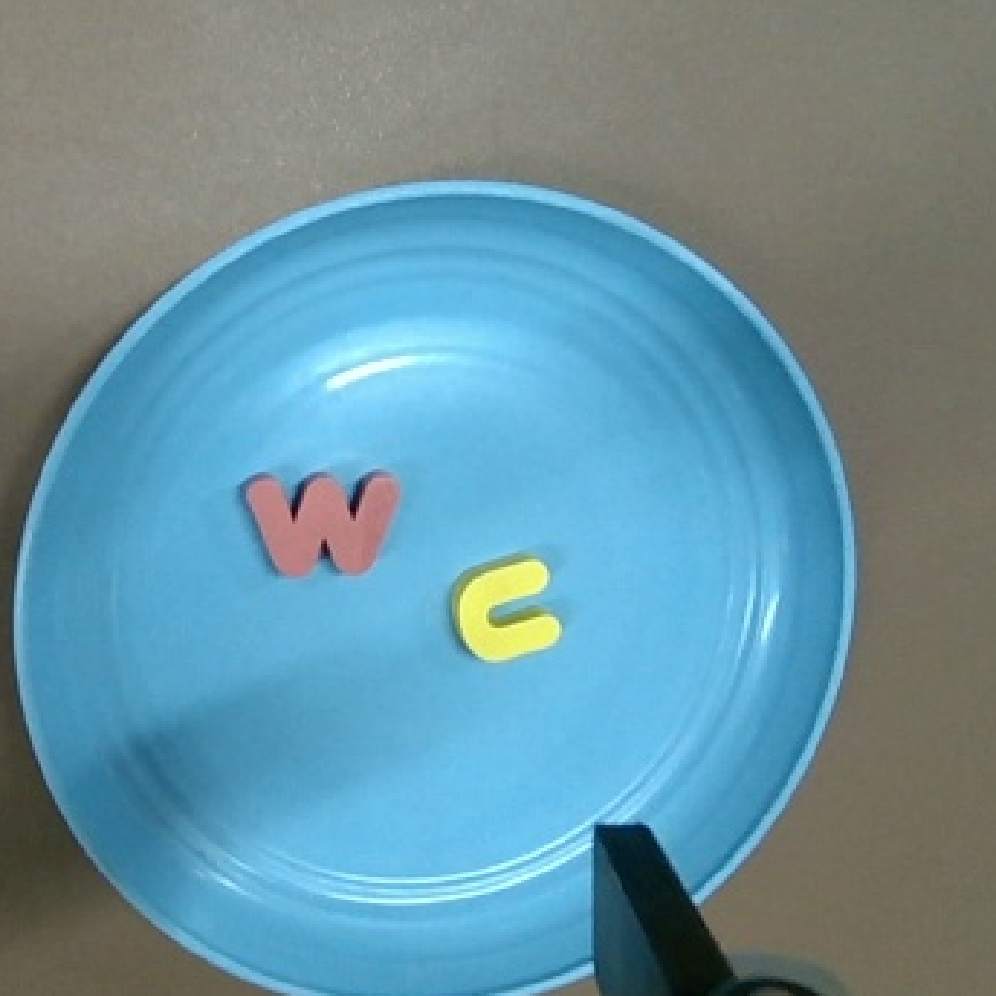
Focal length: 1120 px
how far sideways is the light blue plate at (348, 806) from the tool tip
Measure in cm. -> My estimate is 1.4 centimetres to the right.
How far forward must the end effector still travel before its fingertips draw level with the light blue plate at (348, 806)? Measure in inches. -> 4.3 inches or so.
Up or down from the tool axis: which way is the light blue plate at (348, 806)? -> You'd move down.
